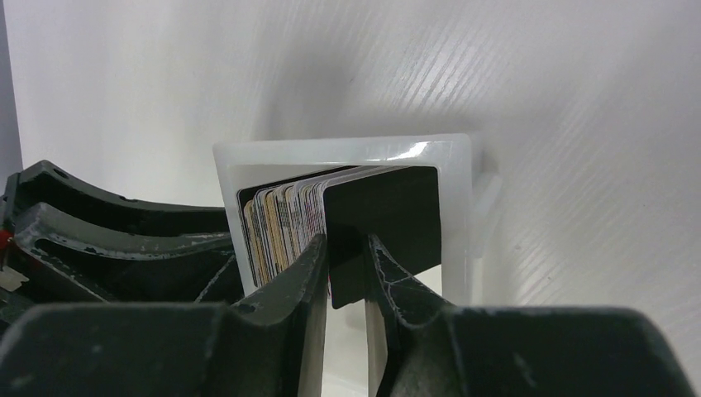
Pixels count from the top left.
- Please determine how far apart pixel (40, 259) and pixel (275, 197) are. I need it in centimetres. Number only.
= 8.7
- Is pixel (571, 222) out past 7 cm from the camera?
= yep
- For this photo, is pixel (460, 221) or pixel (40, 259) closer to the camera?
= pixel (40, 259)
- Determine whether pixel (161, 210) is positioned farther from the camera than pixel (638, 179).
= yep
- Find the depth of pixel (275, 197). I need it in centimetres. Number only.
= 15.7
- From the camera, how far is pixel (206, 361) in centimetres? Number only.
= 3.2
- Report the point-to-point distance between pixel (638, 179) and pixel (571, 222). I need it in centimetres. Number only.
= 3.2
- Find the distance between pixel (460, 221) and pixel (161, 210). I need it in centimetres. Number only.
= 15.7
